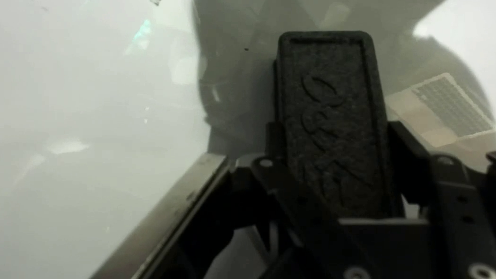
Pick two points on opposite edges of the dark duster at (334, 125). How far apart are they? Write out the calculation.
Actual size: about 4.6 cm
Edge pixels: (284, 134), (385, 117)
Size in pixels = sqrt((385 - 284)^2 + (134 - 117)^2) = 102 px
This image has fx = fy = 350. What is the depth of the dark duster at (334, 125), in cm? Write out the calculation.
Distance from the camera = focal length * actual size / size in pixels = 350 * 4.6 / 102 = 15.8 cm
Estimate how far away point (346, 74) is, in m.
0.17
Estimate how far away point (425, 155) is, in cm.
13.3
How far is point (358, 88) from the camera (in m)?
0.16
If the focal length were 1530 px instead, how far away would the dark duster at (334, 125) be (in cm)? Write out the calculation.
Distance from the camera = focal length * actual size / size in pixels = 1530 * 4.6 / 102 = 69.0 cm
